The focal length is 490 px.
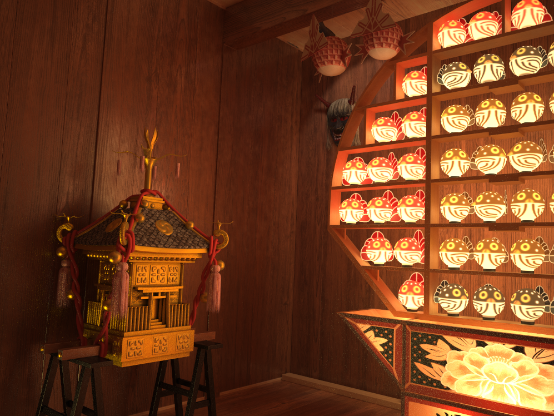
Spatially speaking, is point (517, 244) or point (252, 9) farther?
point (252, 9)

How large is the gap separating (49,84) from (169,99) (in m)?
0.69

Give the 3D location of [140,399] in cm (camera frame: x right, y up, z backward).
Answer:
(-75, -105, -276)

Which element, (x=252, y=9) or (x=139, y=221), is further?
(x=252, y=9)

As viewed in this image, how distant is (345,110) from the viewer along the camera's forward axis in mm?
3472

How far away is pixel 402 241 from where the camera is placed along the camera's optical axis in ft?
8.10

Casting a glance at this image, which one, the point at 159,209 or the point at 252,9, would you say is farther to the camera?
the point at 252,9

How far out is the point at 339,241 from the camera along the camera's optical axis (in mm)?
2730

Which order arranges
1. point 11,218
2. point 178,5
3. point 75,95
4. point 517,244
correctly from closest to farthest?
point 517,244, point 11,218, point 75,95, point 178,5

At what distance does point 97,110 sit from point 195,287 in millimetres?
1171

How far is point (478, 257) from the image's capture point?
2.19m

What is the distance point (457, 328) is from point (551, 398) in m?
0.44

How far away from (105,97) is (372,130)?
4.70 feet

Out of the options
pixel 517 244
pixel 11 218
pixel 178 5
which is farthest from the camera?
pixel 178 5

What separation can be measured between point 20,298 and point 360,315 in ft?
5.26

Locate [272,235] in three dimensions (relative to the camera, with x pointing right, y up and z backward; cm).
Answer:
(-3, -20, -358)

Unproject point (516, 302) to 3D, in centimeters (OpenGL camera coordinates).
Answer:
(103, -41, -205)

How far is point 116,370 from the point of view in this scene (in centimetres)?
267

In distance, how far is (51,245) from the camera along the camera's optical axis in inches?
96.2

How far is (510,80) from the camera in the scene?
217 centimetres

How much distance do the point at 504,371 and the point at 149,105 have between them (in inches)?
89.4

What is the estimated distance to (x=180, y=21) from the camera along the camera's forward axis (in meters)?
3.04

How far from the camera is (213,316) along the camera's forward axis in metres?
3.14
